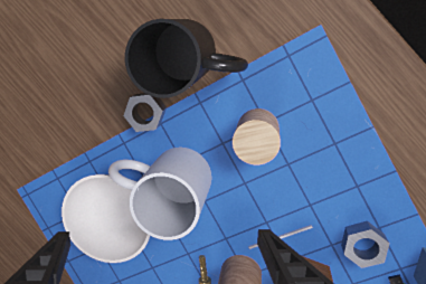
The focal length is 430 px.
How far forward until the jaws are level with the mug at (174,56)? 30.1 cm.
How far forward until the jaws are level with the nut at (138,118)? 30.0 cm.
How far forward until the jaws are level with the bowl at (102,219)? 30.8 cm.
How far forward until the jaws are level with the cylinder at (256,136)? 22.2 cm.
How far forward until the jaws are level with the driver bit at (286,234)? 25.2 cm.
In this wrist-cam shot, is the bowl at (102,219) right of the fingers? No.
